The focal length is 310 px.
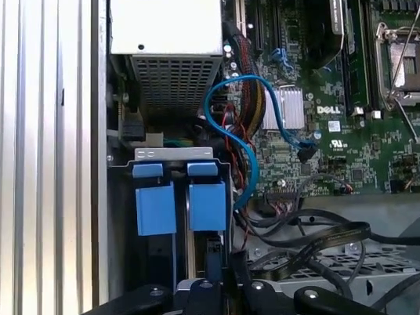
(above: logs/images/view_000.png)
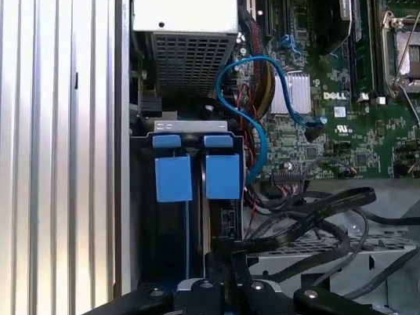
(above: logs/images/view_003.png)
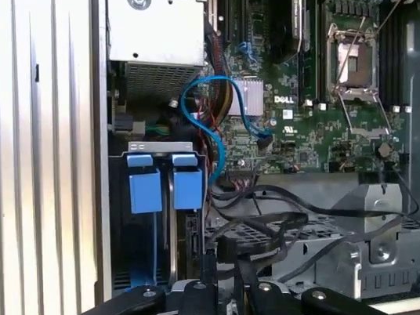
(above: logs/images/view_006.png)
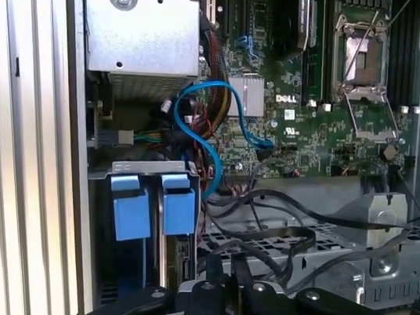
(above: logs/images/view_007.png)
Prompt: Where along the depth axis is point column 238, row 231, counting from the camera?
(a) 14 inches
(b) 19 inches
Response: a

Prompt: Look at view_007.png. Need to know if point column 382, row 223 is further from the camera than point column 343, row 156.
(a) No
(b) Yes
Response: a

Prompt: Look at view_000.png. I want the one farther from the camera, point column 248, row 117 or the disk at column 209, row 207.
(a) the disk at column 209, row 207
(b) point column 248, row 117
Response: b

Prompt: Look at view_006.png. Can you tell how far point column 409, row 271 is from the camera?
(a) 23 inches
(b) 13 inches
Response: b

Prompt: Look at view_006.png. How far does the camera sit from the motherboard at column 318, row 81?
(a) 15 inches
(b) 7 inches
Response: a

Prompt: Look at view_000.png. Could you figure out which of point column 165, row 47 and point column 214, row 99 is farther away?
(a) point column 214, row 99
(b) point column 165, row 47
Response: a

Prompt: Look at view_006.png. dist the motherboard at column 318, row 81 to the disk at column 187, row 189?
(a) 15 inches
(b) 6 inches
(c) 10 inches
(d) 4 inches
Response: c

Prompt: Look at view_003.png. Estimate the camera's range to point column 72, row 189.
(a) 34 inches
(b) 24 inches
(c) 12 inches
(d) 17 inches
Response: c

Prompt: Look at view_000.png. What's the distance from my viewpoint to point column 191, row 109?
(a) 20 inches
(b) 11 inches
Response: b

